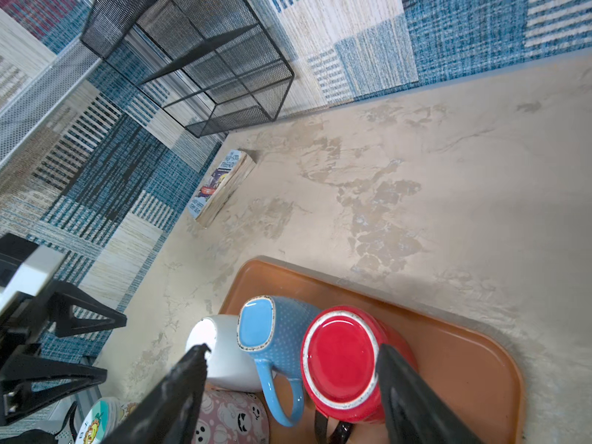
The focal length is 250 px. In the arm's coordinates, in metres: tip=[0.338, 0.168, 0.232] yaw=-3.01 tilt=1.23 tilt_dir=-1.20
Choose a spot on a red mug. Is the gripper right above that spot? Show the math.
Red mug: pixel (341, 365)
Going straight down, the gripper lands at: (417, 404)
Offset right in the image ≈ -0.034 m
Offset up in the image ≈ 0.023 m
Image right, in the arm's axes = (cos(yaw), sin(yaw)) = (cos(-3.01), sin(-3.01)) = (-0.991, -0.131)
Image up, in the arm's axes = (-sin(yaw), cos(yaw)) = (0.131, -0.991)
Move = offset right · image right + offset up · image up = -0.034 · (-0.991, -0.131) + 0.023 · (0.131, -0.991) = (0.037, -0.018) m
Target = tip + move = (0.338, 0.168) + (0.037, -0.018) = (0.375, 0.150) m
Distance to move = √(0.037² + (-0.018)²) = 0.041 m
Lined up (within 0.02 m)? 0.041 ≥ 0.02, so no
